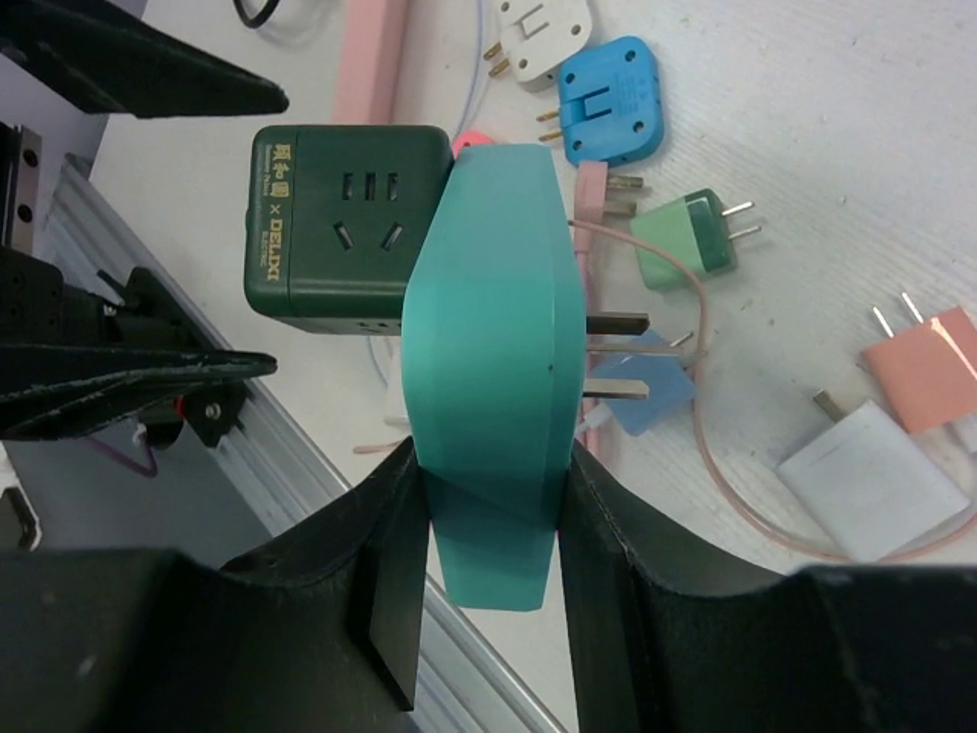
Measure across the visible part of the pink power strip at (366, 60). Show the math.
Real span ~ 3.9 cm
Opposite edges: (340, 57), (398, 65)
Apparent span = sqrt((398 - 340)**2 + (65 - 57)**2) = 59 px
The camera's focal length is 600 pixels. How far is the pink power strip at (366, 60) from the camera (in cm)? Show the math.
Distance from the camera = focal length * real span / apparent span = 600 * 3.9 / 59 = 39.7 cm
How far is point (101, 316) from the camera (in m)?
0.46
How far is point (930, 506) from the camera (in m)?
0.25
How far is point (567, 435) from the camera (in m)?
0.12
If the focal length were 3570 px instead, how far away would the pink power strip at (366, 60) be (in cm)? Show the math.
Distance from the camera = focal length * real span / apparent span = 3570 * 3.9 / 59 = 236.0 cm
